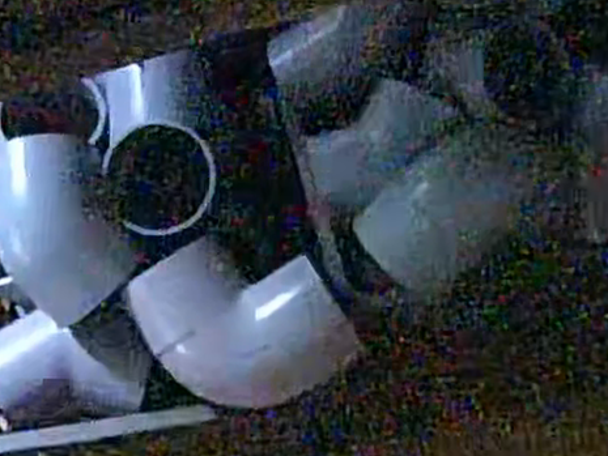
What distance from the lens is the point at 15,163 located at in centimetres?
78.6

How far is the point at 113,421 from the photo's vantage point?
83.5 cm

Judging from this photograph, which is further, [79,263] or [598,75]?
[79,263]

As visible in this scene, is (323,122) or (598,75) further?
(323,122)

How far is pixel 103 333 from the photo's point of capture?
817 mm

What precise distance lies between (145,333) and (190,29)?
11.15 inches

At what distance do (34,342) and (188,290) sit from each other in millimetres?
161

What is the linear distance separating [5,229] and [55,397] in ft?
0.511

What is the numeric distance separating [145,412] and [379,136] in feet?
1.025

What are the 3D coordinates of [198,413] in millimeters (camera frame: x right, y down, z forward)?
(-90, 156, 826)

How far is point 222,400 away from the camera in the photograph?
2.555ft

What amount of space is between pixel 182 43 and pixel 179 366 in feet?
0.966

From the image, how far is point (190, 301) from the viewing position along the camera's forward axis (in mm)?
760

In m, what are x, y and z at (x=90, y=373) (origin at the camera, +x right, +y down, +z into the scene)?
(-0.183, 0.124, 0.830)

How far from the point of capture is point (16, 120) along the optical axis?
857 mm

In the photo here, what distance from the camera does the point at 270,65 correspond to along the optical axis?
889 mm

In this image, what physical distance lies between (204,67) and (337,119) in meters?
0.133

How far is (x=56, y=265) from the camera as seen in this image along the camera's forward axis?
0.814 metres

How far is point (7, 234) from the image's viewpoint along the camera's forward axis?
793 millimetres

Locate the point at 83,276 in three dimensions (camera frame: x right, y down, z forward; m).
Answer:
(-0.191, 0.041, 0.827)
